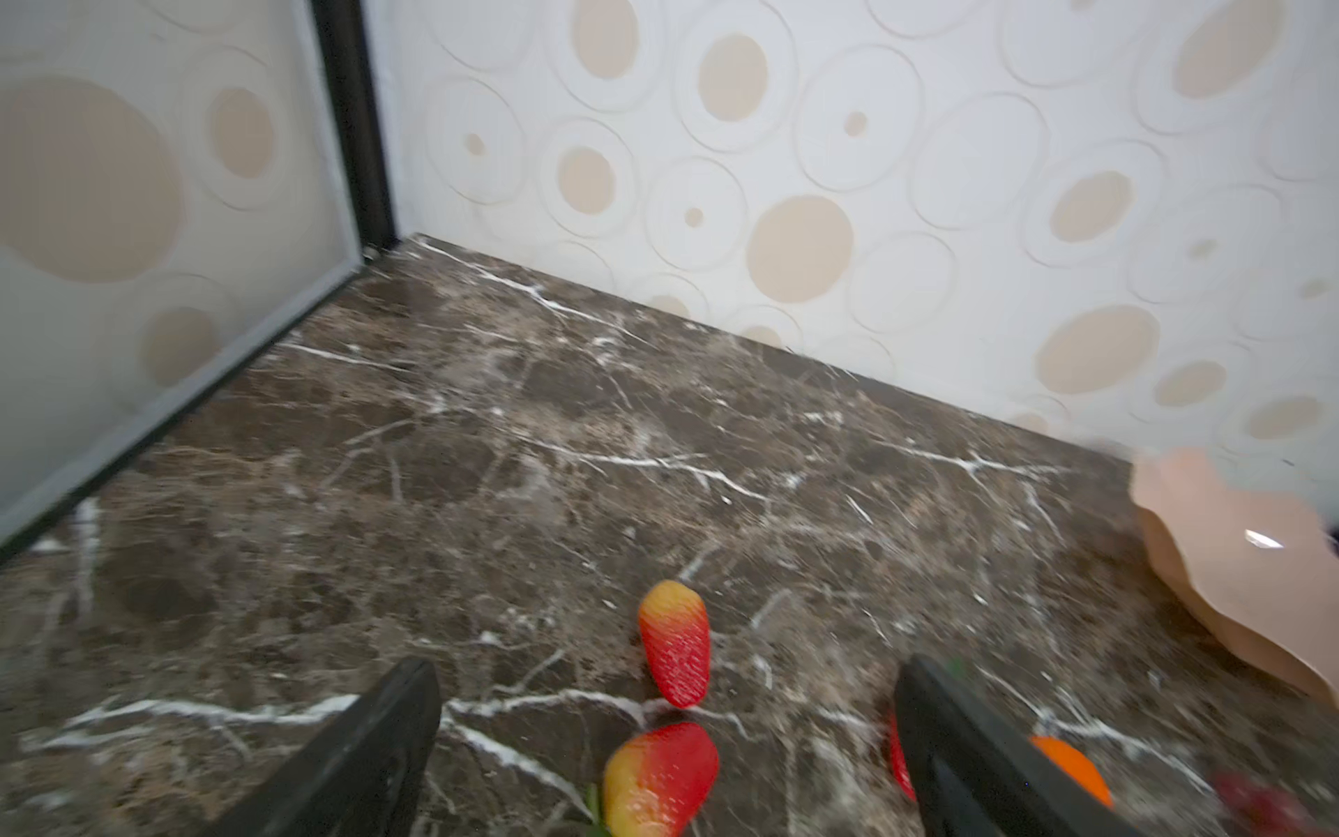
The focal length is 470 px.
So to get the glossy pale pink scalloped bowl at 1201,524 to the strawberry at 671,614, are we moving it closer to the camera or farther from the camera? Format: JSON
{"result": "closer"}
As the image shows it, is the strawberry at 671,614 left or right of the glossy pale pink scalloped bowl at 1201,524? Format: JSON
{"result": "left"}
Is the strawberry at 671,614 thinner than 2 in across? Format: JSON
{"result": true}
